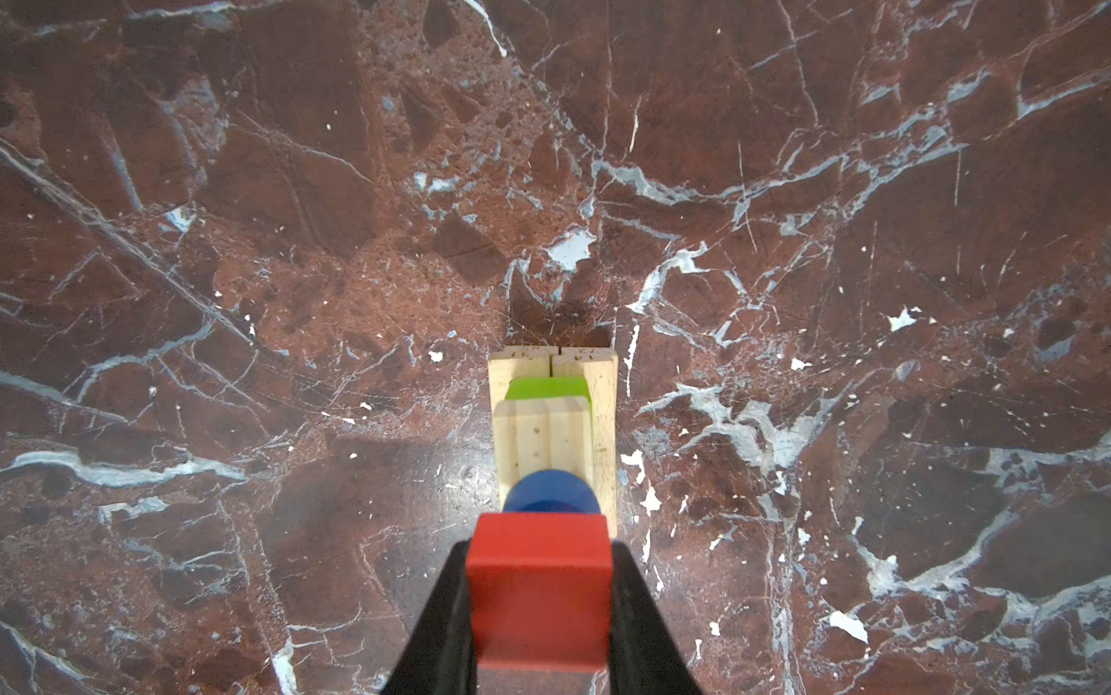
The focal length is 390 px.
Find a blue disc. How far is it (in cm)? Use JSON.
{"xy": [551, 491], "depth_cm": 10.5}
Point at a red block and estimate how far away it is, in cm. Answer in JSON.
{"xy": [542, 585], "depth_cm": 8.1}
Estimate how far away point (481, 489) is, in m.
0.198
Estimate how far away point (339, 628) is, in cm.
21.4
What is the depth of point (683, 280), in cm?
17.8
